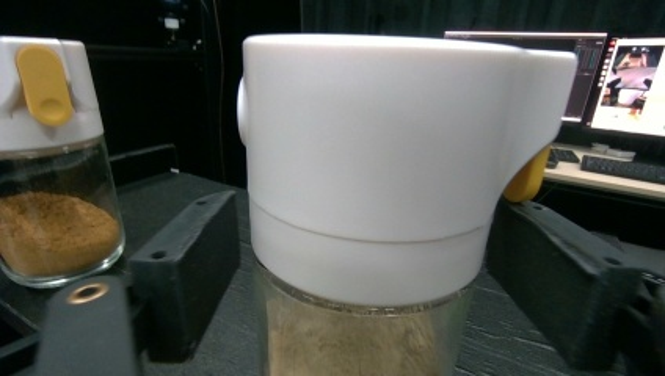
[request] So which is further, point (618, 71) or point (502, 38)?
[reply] point (502, 38)
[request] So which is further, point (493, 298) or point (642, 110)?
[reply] point (642, 110)
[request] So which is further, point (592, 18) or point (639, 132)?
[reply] point (592, 18)
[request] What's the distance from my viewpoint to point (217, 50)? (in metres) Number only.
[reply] 1.18
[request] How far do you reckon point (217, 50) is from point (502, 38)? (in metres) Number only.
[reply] 1.40
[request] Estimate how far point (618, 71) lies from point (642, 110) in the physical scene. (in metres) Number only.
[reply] 0.19
